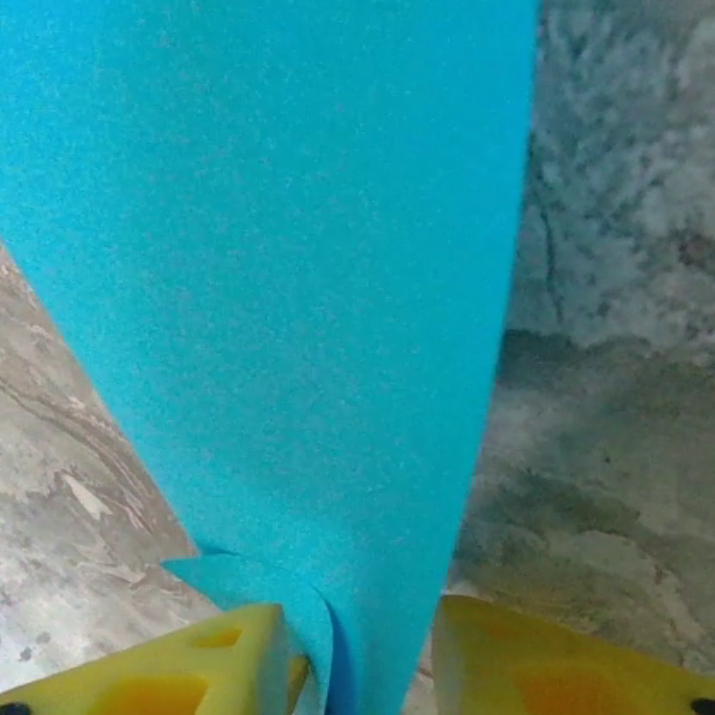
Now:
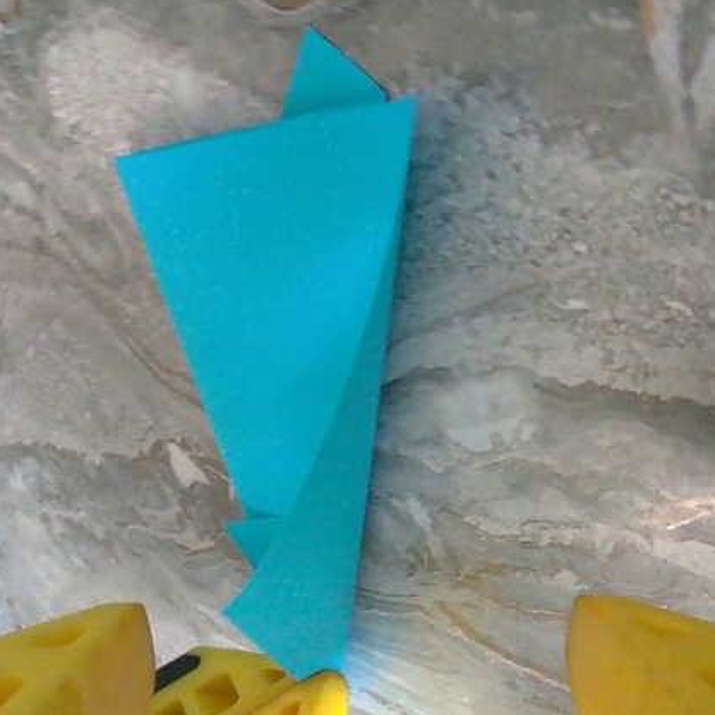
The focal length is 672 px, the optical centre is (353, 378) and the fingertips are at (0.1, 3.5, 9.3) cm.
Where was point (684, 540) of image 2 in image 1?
[583, 531]
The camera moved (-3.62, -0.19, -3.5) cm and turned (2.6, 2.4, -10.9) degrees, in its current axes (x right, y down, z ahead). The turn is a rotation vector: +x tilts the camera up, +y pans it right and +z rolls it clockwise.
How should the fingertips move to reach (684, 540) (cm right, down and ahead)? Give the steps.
Match in image 1: (583, 531)
Lens distortion: small
Without the rotation = (583, 531) rotated by (-2.6, -2.4, 10.9) degrees = (519, 599)
Disparity in x = 519 - 684 = -165 px
Pixels from centre = 519 - 353 = 166 px
Depth = (focal length × move right - pixels from centre × move ahead) / disparity = (672 × (-3.62) - 166 × (-3.5)) / (-165) = (-2432.64 - (-581)) / (-165) = -1851.64 / (-165) = 11.2 cm
Right of the camera = (x - centre x) × depth / focal length = (684 - 353) × 11.2 / 672 = 5.5 cm
Down from the camera = (y - centre y) × depth / focal length = (540 - 378) × 11.2 / 672 = 2.7 cm
From the fingertips = (right, down, depth) - fingertips = (5.5, 2.7, 11.2) - (0.1, 3.5, 9.3) = (5.4, -0.8, 1.9) cm
If I closed now, would that point be between the fingertips? no
